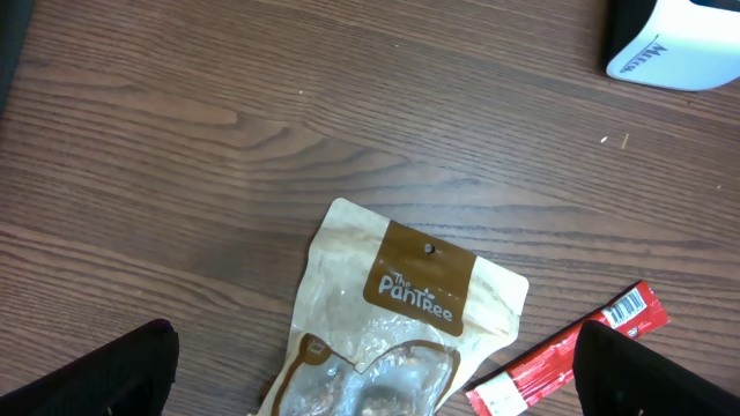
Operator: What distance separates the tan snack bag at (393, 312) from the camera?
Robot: 9.6 inches
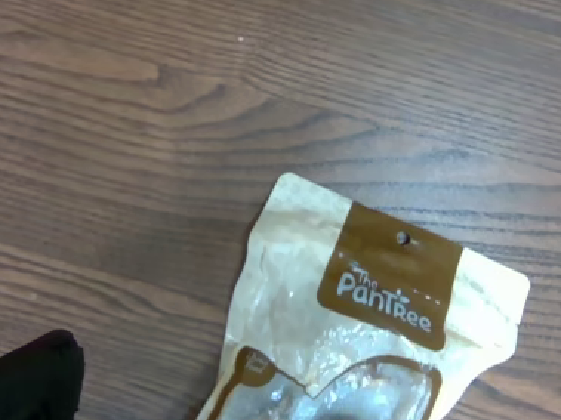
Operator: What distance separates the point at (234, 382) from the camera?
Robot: 10.6 inches
